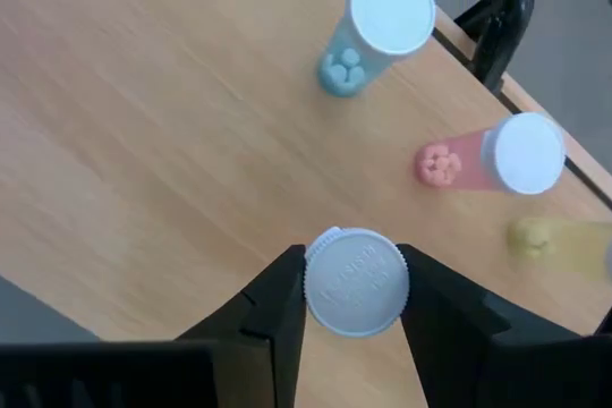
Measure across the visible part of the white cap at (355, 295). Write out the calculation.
Real size ≈ 2.6 cm
Endpoints: (354, 335), (358, 229)
Apparent size = √((358 - 354)² + (335 - 229)²) = 106 px
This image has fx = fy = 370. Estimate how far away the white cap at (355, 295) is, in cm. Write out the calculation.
Distance from the camera = focal length · real size / apparent size = 370 · 2.6 / 106 = 9.1 cm
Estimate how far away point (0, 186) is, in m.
0.14
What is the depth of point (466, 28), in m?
0.23
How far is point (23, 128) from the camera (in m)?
0.14
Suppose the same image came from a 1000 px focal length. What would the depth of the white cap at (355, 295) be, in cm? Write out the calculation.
Distance from the camera = focal length · real size / apparent size = 1000 · 2.6 / 106 = 24.5 cm
